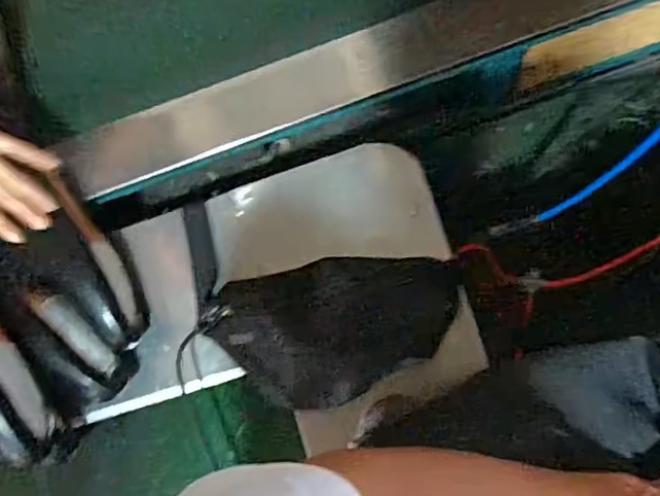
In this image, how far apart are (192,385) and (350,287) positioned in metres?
0.215

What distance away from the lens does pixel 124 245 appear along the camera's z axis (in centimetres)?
71.6

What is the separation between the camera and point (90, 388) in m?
0.626

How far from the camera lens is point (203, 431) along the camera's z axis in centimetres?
65.7

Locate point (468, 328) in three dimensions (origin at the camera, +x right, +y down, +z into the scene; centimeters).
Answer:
(15.1, 9.4, 64.4)

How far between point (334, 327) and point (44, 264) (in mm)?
314

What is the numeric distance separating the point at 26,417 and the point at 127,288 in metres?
0.172

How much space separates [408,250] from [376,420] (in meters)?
0.194

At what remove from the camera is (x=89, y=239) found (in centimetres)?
64.9

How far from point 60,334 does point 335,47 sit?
66.3cm

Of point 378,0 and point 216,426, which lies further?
point 378,0

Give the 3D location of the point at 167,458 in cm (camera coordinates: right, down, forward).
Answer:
(-18.6, 24.1, 64.5)

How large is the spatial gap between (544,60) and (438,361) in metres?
0.472

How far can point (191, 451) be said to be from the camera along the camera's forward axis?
0.651 metres

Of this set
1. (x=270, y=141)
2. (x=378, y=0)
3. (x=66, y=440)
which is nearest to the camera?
(x=66, y=440)

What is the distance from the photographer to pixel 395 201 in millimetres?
687

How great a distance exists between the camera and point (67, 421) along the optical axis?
24.24 inches

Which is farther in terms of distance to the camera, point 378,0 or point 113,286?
point 378,0

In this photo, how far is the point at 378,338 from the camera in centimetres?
63.3

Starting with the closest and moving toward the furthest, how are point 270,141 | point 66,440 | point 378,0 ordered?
point 66,440, point 270,141, point 378,0

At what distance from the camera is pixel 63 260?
64.1 cm

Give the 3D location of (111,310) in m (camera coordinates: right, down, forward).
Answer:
(-0.237, 0.072, 0.641)
